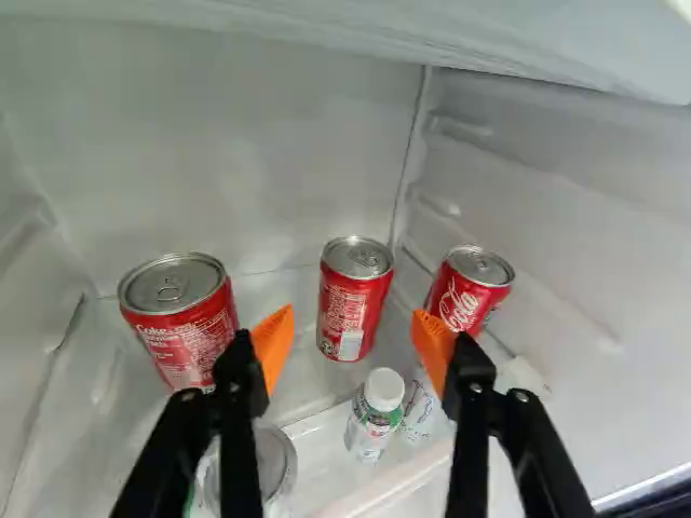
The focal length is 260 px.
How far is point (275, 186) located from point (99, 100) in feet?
0.496

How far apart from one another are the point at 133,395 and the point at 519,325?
0.432 meters

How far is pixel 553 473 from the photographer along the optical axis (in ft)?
0.280

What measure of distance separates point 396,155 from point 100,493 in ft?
1.468

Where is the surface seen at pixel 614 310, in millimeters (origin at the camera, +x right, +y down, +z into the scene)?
(188, 29, 184)

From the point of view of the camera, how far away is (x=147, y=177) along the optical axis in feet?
0.774

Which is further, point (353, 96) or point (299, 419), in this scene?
point (299, 419)

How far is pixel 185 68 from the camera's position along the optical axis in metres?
0.207

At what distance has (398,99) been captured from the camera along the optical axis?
0.958 feet

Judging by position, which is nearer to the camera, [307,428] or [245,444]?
[245,444]

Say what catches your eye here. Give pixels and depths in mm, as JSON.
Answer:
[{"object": "red can", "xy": [354, 302], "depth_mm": 189}, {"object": "silver-topped round container", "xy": [269, 465], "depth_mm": 182}, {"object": "white-capped bottle", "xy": [374, 418], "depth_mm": 258}]

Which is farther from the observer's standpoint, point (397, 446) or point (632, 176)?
point (397, 446)

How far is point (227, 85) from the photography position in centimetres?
22.4

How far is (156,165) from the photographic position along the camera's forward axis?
23.4 centimetres

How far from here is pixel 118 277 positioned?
27.1 centimetres

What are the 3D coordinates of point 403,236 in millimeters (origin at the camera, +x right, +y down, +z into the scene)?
(71, -49, 388)

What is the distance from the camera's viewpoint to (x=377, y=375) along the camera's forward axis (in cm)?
26.3
